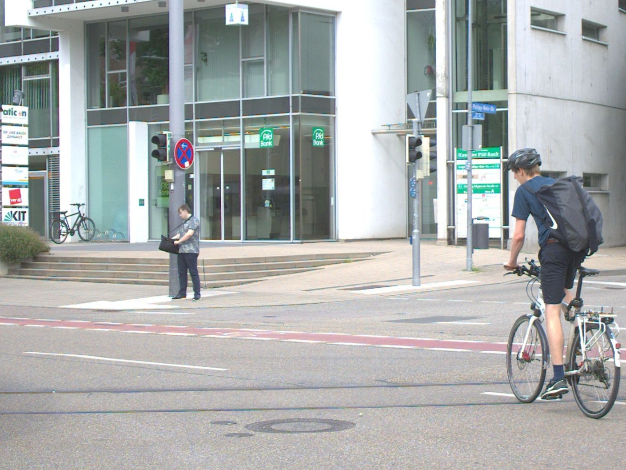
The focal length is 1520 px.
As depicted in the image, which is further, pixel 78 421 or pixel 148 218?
pixel 148 218

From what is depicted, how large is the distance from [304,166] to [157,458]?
32.2 metres

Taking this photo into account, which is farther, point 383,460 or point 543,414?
point 543,414

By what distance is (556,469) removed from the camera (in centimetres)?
894

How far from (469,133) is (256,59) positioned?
635 cm

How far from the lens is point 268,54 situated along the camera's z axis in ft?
140

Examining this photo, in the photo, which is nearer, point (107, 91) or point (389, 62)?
point (389, 62)

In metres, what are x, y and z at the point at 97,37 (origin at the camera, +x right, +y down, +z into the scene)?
(-6.60, -6.04, 46.84)

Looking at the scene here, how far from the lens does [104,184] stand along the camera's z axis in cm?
4693

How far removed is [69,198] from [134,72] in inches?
190

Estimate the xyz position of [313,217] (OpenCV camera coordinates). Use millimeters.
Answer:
(5, -480, 41227)

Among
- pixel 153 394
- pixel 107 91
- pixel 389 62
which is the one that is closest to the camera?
pixel 153 394

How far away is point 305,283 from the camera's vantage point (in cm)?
3244

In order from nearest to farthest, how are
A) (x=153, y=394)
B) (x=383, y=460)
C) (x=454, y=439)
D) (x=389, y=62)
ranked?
(x=383, y=460) < (x=454, y=439) < (x=153, y=394) < (x=389, y=62)

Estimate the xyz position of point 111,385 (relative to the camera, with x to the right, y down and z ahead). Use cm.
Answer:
(-180, 133, 1365)

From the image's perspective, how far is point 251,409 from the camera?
1198 centimetres

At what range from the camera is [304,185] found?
136 feet

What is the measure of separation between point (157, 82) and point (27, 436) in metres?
39.1

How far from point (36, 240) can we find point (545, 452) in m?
27.8

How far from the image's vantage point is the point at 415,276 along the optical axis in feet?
111

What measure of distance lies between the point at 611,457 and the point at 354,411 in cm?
286

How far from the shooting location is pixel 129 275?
111 feet

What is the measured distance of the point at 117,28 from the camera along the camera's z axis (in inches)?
1871
